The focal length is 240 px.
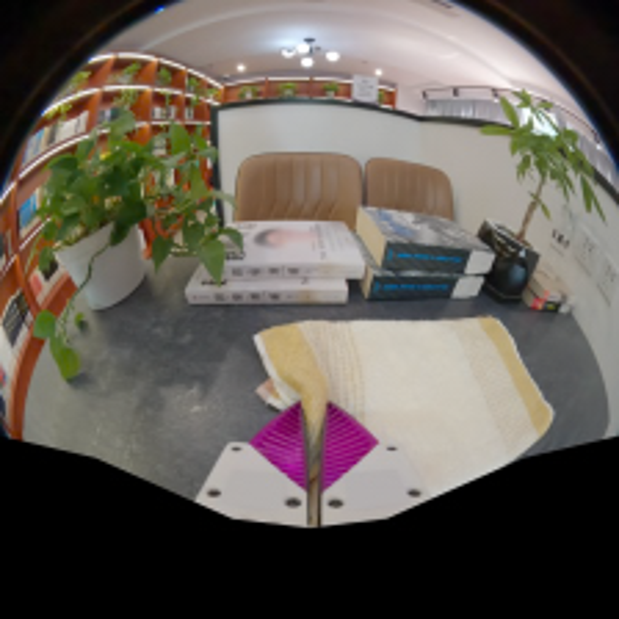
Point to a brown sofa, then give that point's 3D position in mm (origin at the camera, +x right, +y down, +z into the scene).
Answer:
(338,189), at (91, -381, 702)

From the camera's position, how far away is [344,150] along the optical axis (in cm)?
104.4

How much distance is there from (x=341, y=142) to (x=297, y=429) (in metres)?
1.295

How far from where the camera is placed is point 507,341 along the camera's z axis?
8.98 inches

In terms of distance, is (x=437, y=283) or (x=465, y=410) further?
(x=437, y=283)

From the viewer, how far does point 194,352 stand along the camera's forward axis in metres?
0.242

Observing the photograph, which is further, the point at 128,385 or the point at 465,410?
the point at 128,385

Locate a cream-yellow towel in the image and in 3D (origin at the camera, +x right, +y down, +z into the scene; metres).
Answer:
(415, 374), at (0.100, 0.062, 0.207)

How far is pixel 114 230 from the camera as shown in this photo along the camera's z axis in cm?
23.0

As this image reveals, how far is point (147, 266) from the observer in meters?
0.379

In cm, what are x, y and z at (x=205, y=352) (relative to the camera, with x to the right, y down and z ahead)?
(-11.3, 4.7, 24.3)

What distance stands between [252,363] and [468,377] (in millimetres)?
222

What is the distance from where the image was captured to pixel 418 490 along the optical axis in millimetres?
62

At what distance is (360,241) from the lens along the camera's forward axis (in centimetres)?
35.3

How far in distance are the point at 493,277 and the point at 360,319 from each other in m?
0.265

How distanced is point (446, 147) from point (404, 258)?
40.15 inches

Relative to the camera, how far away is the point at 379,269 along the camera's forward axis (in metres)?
0.295

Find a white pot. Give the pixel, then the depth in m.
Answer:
(111, 255), 0.255 m

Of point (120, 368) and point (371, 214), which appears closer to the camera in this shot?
point (120, 368)

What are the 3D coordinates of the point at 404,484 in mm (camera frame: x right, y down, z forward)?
(35, 66, 66)
